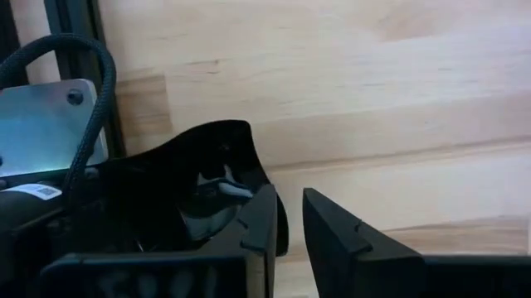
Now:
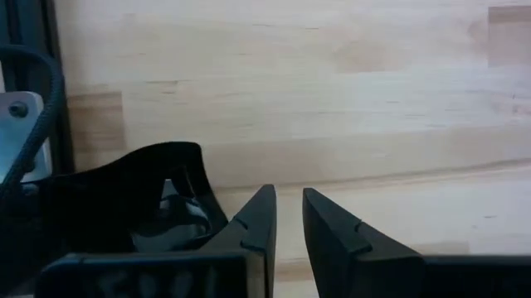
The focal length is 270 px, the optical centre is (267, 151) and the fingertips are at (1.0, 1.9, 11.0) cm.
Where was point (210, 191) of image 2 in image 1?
[260, 170]
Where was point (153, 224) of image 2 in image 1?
[202, 206]
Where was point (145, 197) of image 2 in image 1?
[197, 178]
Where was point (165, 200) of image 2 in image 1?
[213, 181]
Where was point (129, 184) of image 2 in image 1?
[181, 165]
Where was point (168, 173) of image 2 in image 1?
[219, 153]
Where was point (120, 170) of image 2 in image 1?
[171, 152]
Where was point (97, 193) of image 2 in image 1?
[151, 175]
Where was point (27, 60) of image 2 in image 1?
[79, 48]
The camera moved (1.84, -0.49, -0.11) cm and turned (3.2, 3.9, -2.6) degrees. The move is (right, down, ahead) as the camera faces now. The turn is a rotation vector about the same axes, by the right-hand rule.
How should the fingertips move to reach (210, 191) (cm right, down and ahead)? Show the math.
In image 1: (260, 170)
Lens distortion: small
With the camera's turn undone = (260, 170) rotated by (-3.2, -3.9, 2.6) degrees = (240, 185)
Shift in x = 240 - 210 = 30 px
Pixels from centre = 240 - 267 = -27 px
Depth = (focal length * move right - pixels from centre * move ahead) / shift = (270 * 1.84 - (-27) * (-0.11)) / 30 = (496.8 - 2.97) / 30 = 493.83 / 30 = 16.5 cm
Right of the camera = (x - centre x) * depth / focal length = (210 - 267) * 16.5 / 270 = -3.5 cm
Down from the camera = (y - centre y) * depth / focal length = (191 - 151) * 16.5 / 270 = 2.4 cm
Offset = (right, down, depth) - fingertips = (-3.5, 2.4, 16.5) - (1.0, 1.9, 11.0) = (-4.5, 0.5, 5.5) cm
Would closing now pinch that exact spot? no
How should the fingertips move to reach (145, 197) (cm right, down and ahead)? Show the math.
In image 1: (197, 178)
Lens distortion: small
With the camera's turn undone = (197, 178) rotated by (-3.2, -3.9, 2.6) degrees = (175, 190)
Shift in x = 175 - 145 = 30 px
Pixels from centre = 175 - 267 = -92 px
Depth = (focal length * move right - pixels from centre * move ahead) / shift = (270 * 1.84 - (-92) * (-0.11)) / 30 = (496.8 - 10.12) / 30 = 486.68 / 30 = 16.2 cm
Right of the camera = (x - centre x) * depth / focal length = (145 - 267) * 16.2 / 270 = -7.3 cm
Down from the camera = (y - centre y) * depth / focal length = (197 - 151) * 16.2 / 270 = 2.8 cm
Offset = (right, down, depth) - fingertips = (-7.3, 2.8, 16.2) - (1.0, 1.9, 11.0) = (-8.3, 0.9, 5.2) cm
Would closing now pinch that exact spot? no
